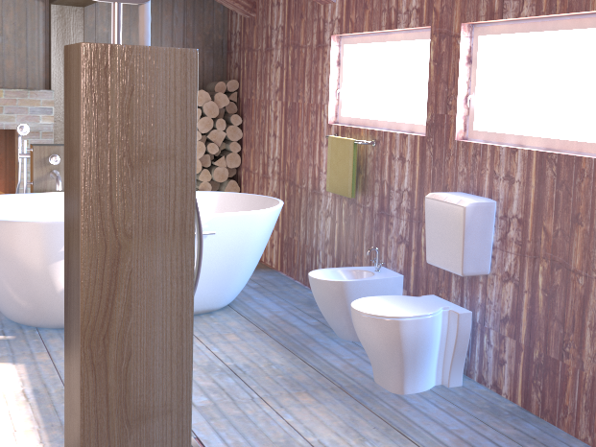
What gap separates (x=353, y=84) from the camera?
18.6ft

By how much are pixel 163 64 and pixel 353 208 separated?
3.52 meters

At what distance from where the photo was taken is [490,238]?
3971 millimetres

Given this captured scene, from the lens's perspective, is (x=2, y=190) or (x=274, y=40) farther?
(x=2, y=190)

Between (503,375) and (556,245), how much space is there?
2.44ft

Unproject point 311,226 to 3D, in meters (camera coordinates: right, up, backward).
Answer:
(0.10, -0.02, -5.98)

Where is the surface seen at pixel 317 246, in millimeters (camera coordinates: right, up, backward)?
(135, -155, -5894)

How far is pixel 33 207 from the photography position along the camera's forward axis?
5.58 metres

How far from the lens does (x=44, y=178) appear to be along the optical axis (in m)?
5.70

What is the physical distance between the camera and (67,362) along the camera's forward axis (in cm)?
212

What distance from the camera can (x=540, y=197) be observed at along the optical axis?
3.64 m

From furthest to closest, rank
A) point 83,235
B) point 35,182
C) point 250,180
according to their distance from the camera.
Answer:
1. point 250,180
2. point 35,182
3. point 83,235

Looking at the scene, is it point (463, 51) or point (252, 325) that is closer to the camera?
point (463, 51)

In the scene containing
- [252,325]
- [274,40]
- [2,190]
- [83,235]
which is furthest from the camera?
[2,190]

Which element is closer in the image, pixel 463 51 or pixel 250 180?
pixel 463 51

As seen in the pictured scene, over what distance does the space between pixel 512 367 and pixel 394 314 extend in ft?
1.97

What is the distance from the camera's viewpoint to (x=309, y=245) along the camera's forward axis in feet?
19.7

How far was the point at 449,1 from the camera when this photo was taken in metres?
4.25

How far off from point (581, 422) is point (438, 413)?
0.61 metres

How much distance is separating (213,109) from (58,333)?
2.85 meters

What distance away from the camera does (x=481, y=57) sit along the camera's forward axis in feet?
13.6

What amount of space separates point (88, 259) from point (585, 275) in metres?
2.21

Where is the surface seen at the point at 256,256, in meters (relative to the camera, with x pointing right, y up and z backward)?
(-0.25, -0.20, -5.33)
